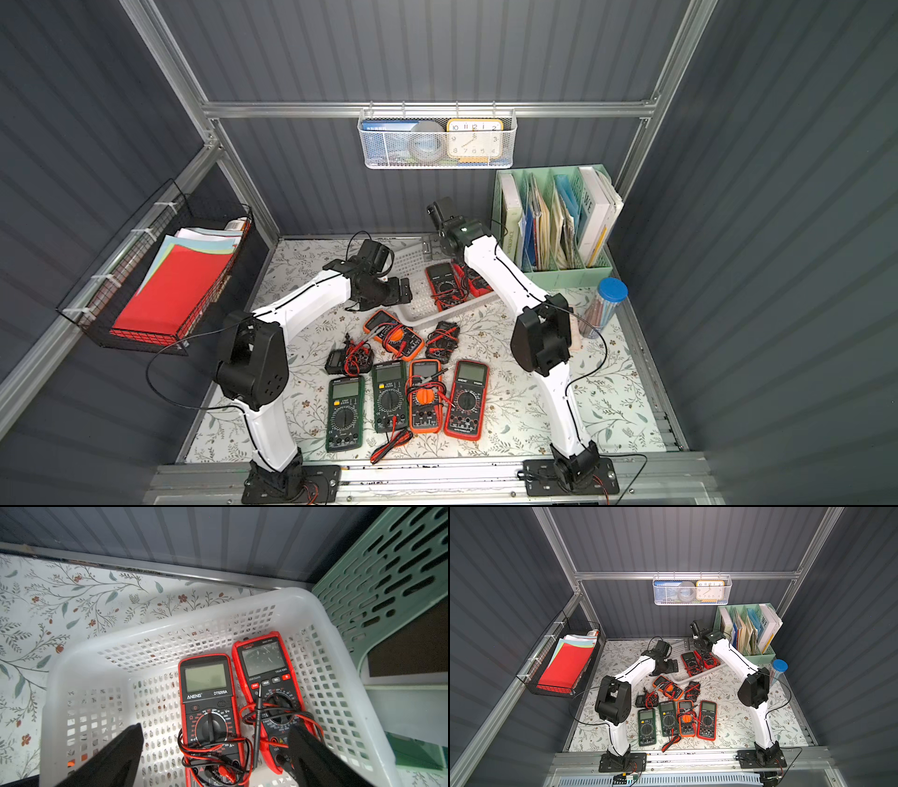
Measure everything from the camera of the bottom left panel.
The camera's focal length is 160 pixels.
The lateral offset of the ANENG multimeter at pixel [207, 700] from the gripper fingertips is 1.6 cm left.
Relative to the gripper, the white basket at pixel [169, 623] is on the left.
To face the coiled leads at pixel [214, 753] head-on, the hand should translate 0.6 cm left and 13.5 cm down.
